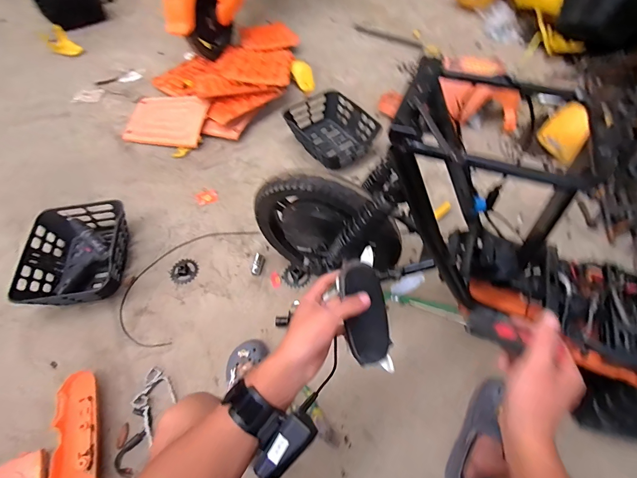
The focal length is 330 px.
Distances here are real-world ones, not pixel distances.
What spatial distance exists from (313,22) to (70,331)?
1842 mm

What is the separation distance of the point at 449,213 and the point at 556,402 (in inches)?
33.60

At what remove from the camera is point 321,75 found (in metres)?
1.58

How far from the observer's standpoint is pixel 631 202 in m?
1.07

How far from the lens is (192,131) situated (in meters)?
1.34

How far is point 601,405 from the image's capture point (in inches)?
28.13

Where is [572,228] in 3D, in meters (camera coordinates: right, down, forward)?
(0.821, -0.035, 1.061)

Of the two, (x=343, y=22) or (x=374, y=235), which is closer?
(x=374, y=235)

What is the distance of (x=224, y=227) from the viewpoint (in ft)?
3.77

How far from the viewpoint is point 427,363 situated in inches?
33.53

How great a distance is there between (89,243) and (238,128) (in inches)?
26.72

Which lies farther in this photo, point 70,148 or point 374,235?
point 70,148

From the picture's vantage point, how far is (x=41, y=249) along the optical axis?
1019mm

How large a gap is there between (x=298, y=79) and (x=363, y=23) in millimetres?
594

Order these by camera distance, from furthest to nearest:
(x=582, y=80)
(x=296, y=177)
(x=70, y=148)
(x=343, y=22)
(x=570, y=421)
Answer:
1. (x=343, y=22)
2. (x=582, y=80)
3. (x=70, y=148)
4. (x=570, y=421)
5. (x=296, y=177)

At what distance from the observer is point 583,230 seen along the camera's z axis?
3.446ft

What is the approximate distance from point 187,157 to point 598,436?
5.003 ft

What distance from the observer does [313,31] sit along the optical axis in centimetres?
178.6

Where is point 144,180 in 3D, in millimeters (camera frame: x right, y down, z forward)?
(-664, -224, 1252)

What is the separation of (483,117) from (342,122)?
590 millimetres

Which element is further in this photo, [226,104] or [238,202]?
[226,104]

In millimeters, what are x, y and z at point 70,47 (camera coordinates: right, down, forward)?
(-1288, -993, 1702)

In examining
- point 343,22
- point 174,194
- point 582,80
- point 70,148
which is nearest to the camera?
point 174,194
